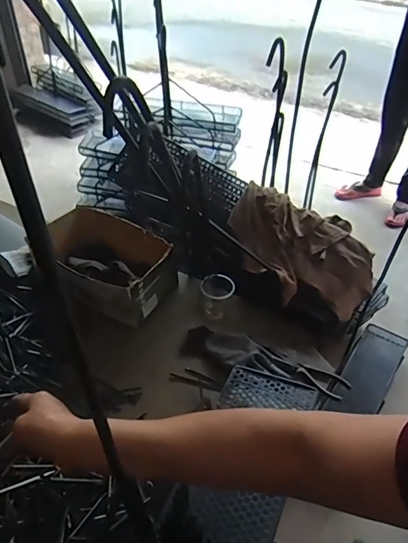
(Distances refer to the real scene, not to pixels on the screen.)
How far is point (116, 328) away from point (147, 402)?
6.65 inches

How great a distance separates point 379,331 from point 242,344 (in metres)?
0.93

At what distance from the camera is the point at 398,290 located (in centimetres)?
176.7

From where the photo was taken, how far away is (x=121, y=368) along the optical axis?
0.77 meters

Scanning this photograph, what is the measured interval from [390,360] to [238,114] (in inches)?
54.96

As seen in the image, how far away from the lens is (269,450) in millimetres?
336

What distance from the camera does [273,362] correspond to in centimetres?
77.9

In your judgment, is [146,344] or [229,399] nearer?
[229,399]

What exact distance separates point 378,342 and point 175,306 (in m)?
0.91

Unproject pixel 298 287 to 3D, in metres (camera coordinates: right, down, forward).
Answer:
(0.193, 0.043, 0.855)

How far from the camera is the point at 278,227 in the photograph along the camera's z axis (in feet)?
2.94

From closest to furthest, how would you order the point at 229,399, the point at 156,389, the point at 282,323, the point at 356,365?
the point at 229,399 < the point at 156,389 < the point at 282,323 < the point at 356,365

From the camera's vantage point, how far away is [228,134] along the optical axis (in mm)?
2180

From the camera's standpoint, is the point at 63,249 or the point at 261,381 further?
the point at 63,249

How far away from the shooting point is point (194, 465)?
1.165 ft

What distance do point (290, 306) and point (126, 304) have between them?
0.34 meters

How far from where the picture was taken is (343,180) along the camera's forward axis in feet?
9.01

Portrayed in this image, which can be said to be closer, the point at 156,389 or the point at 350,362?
the point at 156,389

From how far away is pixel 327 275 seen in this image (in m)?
0.86

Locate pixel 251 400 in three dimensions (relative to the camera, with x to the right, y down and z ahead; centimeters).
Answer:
(7.6, 20.8, 63.3)

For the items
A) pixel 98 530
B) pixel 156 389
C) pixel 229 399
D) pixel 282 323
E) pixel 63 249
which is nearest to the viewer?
pixel 98 530

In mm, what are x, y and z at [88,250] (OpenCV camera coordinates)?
(-272, -38, 999)

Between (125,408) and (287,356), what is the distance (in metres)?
0.32
